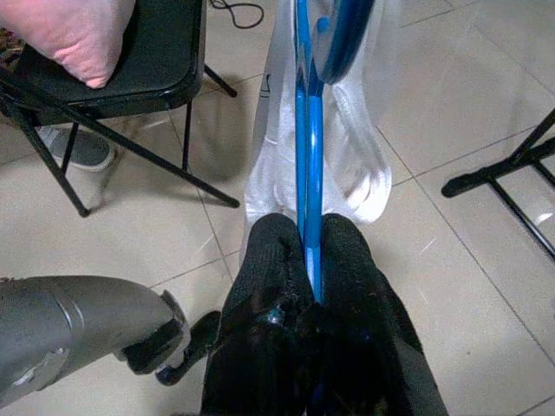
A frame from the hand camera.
**Question:** folding chair visible? (yes/no)
**Answer:** Yes

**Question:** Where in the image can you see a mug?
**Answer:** No mug in view, so I can't say.

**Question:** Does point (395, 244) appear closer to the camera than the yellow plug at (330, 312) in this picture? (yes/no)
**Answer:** No yellow plug in view, so I can't say.

